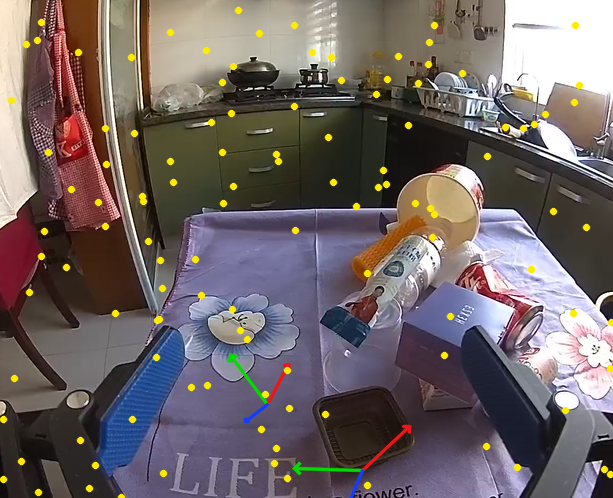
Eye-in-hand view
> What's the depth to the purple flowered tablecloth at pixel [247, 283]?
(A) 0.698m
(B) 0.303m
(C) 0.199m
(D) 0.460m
D
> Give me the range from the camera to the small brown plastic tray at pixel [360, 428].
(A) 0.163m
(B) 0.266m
B
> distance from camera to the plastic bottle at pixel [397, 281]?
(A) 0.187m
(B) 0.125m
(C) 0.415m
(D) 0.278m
D
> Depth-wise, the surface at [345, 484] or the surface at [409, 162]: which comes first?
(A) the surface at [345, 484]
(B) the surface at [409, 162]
A
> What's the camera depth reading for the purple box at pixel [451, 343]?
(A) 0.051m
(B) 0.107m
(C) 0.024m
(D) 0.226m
D
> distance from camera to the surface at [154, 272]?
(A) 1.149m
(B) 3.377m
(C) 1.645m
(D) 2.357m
C
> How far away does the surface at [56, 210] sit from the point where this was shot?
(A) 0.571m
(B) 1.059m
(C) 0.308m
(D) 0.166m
B
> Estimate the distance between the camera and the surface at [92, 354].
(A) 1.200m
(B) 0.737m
A
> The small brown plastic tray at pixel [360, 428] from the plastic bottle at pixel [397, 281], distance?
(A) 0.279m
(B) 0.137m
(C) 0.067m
B
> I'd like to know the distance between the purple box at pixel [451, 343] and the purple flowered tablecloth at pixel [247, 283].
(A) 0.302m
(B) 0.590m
A
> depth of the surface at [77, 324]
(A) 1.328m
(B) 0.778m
A
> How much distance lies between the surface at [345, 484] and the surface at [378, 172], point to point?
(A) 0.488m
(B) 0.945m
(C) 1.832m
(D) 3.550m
C
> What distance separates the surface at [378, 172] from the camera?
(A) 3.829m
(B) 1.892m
B
